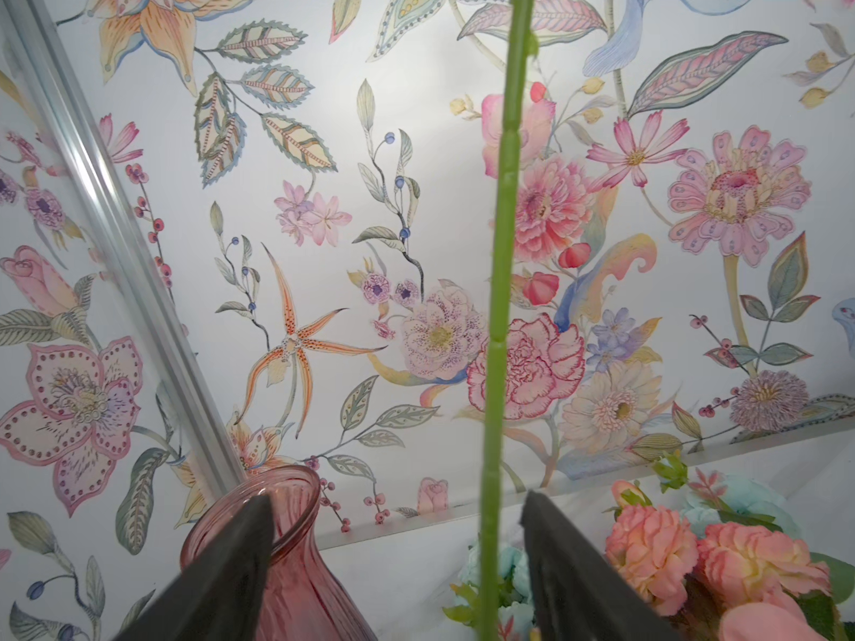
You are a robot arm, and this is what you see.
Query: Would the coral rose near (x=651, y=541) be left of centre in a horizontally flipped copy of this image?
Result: yes
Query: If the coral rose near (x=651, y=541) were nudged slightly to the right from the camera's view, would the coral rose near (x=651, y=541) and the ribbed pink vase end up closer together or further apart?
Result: further apart
